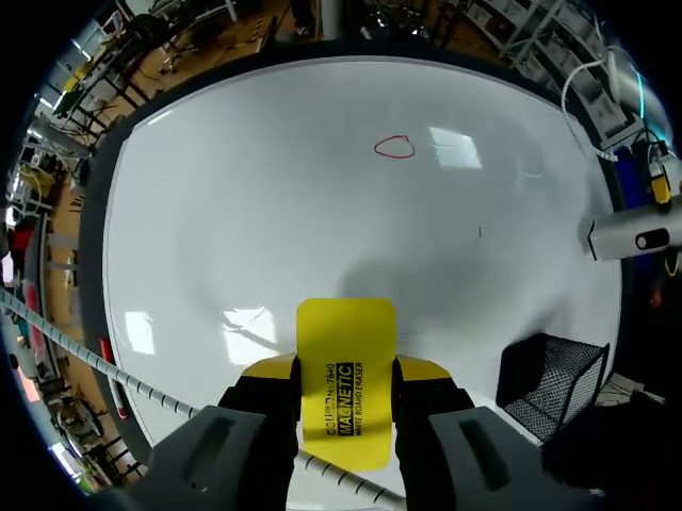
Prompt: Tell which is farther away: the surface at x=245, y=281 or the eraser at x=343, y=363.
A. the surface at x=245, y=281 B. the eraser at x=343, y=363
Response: A

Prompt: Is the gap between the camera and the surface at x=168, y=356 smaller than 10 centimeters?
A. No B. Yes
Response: A

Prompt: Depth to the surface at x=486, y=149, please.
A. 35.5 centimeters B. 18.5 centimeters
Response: B

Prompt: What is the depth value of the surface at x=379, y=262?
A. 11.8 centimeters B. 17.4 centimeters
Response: B

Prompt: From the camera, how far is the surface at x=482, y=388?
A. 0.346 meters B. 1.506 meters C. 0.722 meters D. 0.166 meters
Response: D

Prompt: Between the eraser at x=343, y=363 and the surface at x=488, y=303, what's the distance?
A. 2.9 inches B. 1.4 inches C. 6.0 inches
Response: C

